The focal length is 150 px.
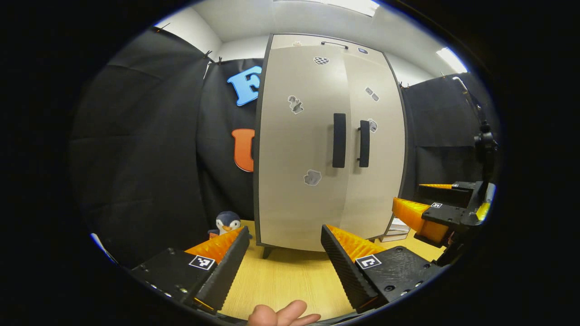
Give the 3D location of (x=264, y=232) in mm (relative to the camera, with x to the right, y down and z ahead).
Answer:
(-77, 241, 419)

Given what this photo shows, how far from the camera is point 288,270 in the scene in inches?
15.93

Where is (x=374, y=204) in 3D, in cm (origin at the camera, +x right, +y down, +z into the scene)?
(26.6, 13.4, 37.6)

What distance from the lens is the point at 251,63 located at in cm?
81.7

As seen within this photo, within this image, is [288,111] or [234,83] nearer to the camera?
[288,111]

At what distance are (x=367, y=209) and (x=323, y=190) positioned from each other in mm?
169

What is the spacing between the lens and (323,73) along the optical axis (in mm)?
313

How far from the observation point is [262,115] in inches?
14.57

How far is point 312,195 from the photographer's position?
1.213 feet

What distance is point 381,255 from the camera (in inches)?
2.51

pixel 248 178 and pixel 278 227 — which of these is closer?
pixel 278 227

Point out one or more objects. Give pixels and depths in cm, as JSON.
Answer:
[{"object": "beige shoe cabinet", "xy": [326, 149], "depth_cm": 34.6}, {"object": "plush penguin", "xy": [226, 223], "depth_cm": 48.3}]

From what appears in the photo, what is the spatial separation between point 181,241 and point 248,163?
2.438ft

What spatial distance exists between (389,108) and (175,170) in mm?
1016

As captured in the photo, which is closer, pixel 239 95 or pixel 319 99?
pixel 319 99

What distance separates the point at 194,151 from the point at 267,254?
0.759 m

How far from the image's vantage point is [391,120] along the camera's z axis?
1.111ft

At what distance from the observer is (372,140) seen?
0.344 meters
